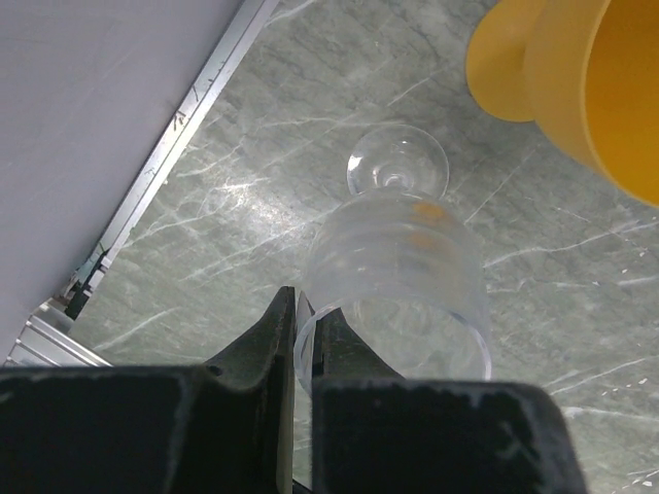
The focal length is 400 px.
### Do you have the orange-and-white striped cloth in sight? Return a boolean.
false

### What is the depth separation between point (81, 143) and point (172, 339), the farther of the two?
approx. 15.1 centimetres

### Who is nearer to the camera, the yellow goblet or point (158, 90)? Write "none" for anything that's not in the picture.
the yellow goblet

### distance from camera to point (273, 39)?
approx. 25.7 centimetres

